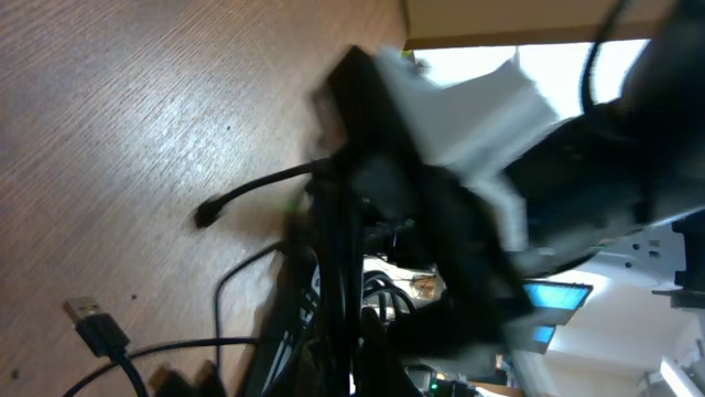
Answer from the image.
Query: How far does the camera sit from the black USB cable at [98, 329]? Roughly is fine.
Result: Depth: 8in.
